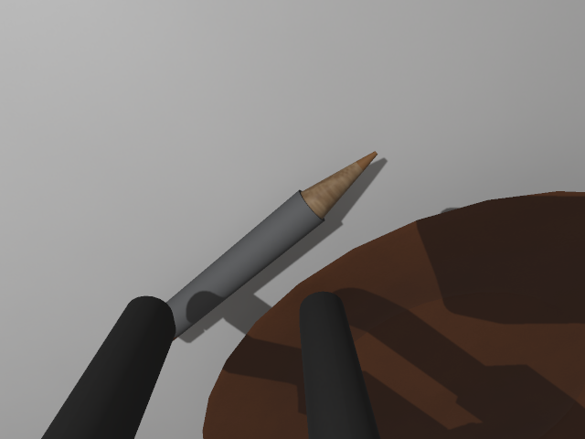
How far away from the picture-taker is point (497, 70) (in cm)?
10.0

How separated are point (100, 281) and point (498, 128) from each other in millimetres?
160

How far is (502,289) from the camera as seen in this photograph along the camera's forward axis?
0.132 meters

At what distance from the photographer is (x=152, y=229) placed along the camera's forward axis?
0.117 m

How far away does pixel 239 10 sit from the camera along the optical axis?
0.295 ft

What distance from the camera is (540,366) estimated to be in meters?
0.155

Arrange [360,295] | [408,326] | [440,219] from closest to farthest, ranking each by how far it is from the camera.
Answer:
[440,219] → [360,295] → [408,326]

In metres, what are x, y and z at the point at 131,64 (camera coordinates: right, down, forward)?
(-0.049, -0.047, 0.094)

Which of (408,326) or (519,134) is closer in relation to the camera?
(519,134)

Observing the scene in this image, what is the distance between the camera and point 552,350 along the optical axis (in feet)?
0.495

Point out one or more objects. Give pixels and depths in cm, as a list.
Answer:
- plate [437,330]: 14.1 cm
- marker [261,246]: 10.7 cm

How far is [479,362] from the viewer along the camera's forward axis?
0.151m

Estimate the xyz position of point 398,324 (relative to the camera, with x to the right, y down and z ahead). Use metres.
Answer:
(0.047, 0.047, 0.138)

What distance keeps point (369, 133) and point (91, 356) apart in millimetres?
153

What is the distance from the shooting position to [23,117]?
98 millimetres

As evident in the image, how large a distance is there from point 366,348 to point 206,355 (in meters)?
0.074

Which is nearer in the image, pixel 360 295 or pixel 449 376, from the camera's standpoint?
pixel 360 295

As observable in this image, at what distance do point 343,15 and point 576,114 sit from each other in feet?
0.289
